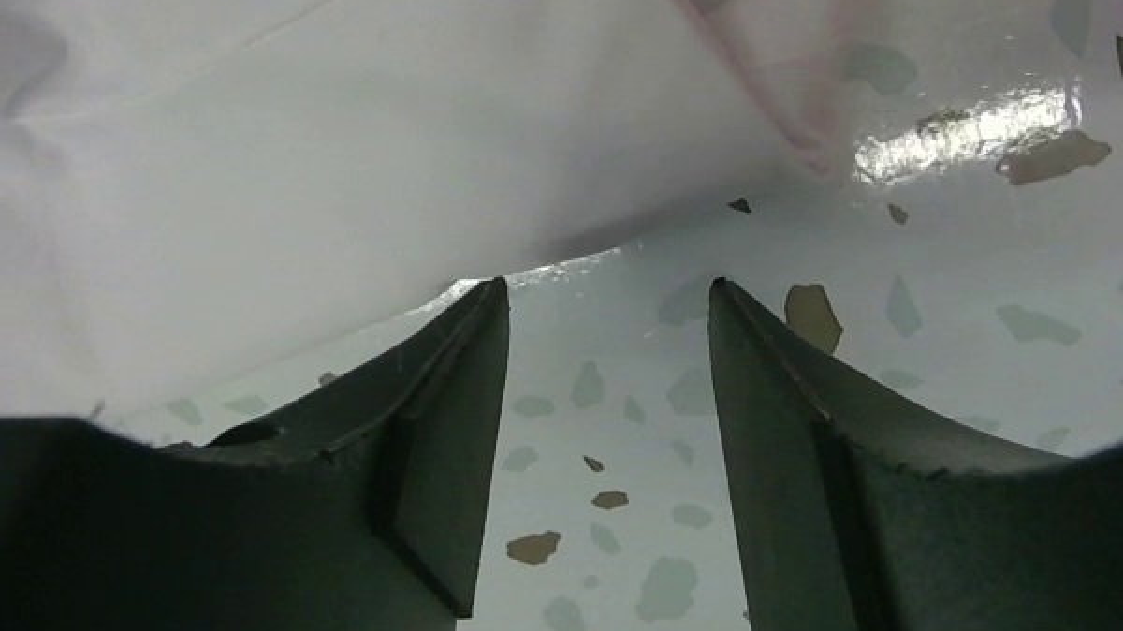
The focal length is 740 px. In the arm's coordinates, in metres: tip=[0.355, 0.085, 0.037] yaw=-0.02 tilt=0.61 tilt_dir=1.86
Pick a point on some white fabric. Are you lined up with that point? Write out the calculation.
White fabric: pixel (347, 55)
Going straight down, the gripper lands at: (634, 252)
Gap right in the image ≈ -0.068 m
Gap up in the image ≈ 0.046 m
Image right, in the arm's axes = (cos(yaw), sin(yaw)) = (cos(-0.02), sin(-0.02)) = (1.000, -0.020)
Image up, in the arm's axes = (-sin(yaw), cos(yaw)) = (0.020, 1.000)
Move = gap right × image right + gap up × image up = -0.068 × (1.000, -0.020) + 0.046 × (0.020, 1.000) = (-0.067, 0.047) m
New position = tip + move = (0.355, 0.085) + (-0.067, 0.047) = (0.288, 0.132) m
Distance to move = √((-0.067)² + 0.047²) = 0.082 m
Lined up (within 0.02 m)? 0.082 ≥ 0.02, so no
